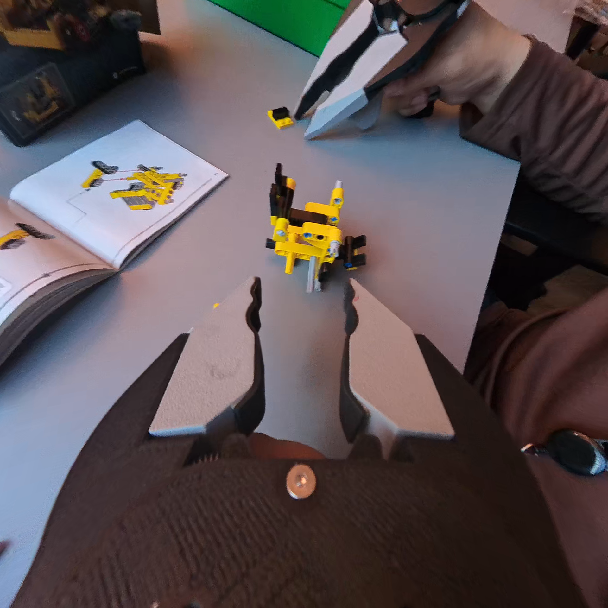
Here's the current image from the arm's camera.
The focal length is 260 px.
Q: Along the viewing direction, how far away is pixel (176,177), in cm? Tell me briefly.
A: 21.4 cm, roughly.
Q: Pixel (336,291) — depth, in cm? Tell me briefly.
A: About 19.8 cm from the camera.
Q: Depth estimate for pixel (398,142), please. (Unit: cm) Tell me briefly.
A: Close to 27.6 cm.
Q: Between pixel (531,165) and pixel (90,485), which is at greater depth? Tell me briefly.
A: It would be pixel (531,165).
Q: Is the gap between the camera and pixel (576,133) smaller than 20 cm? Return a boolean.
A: False
